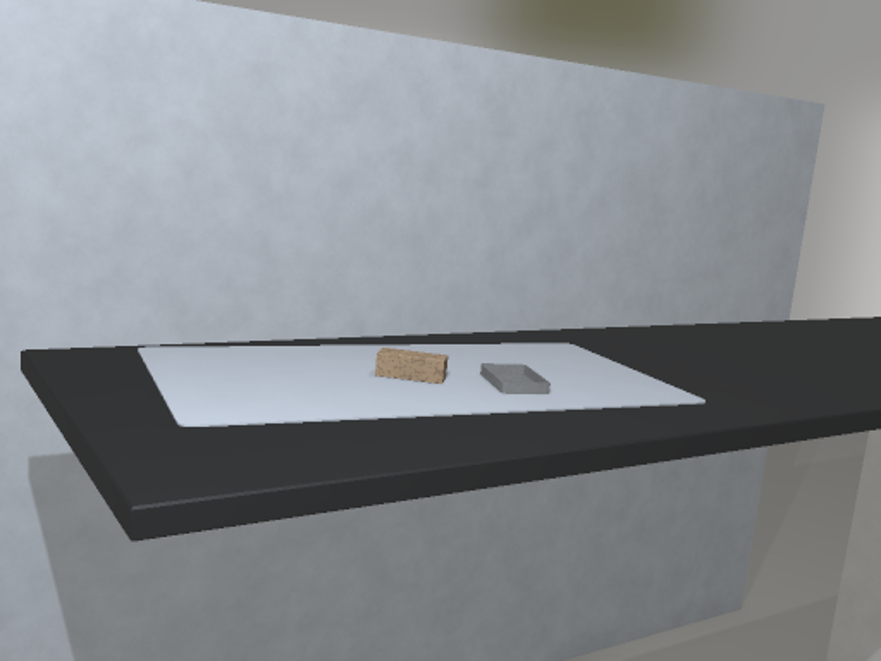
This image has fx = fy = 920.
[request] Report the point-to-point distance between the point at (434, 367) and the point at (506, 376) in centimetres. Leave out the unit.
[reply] 11.3
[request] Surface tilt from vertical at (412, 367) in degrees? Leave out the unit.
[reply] 1
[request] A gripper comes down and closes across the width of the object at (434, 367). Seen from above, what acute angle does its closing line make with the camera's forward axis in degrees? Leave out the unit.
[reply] 9
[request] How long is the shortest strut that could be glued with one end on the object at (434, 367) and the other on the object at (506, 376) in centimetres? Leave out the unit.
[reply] 5.1
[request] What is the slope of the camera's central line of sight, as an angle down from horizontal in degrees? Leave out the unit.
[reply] 11
